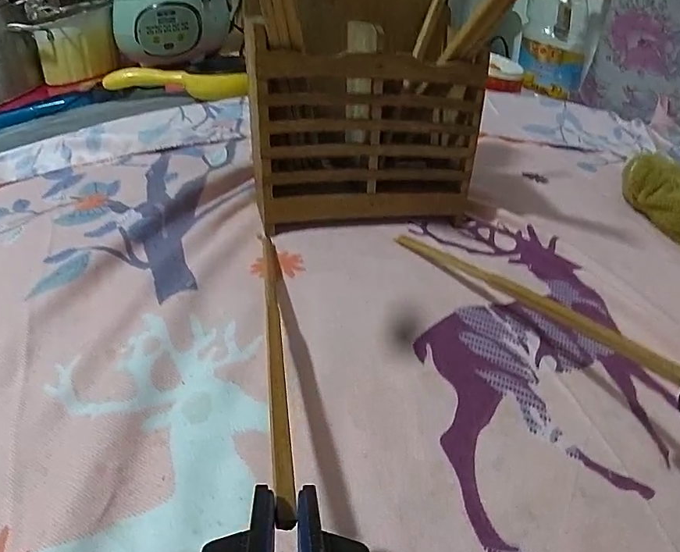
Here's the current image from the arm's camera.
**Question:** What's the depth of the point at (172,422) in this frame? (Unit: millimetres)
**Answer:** 179 mm

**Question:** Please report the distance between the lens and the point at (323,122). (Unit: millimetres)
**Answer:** 278 mm

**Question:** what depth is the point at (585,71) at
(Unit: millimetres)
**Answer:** 697 mm

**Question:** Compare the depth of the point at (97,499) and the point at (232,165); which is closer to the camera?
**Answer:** the point at (97,499)

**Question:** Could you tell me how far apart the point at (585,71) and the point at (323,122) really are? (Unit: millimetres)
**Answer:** 660 mm

